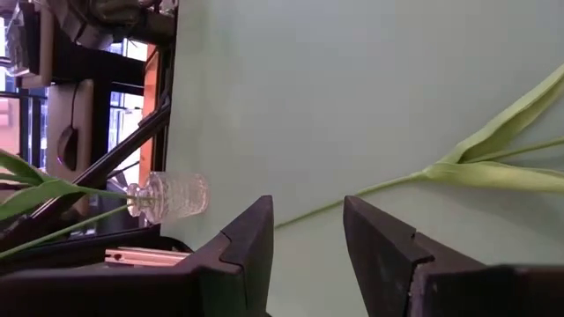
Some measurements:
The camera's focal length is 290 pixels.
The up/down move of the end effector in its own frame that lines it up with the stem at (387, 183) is 5.0 cm down.
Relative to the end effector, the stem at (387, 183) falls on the right.
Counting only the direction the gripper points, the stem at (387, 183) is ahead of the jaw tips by 12.6 cm.
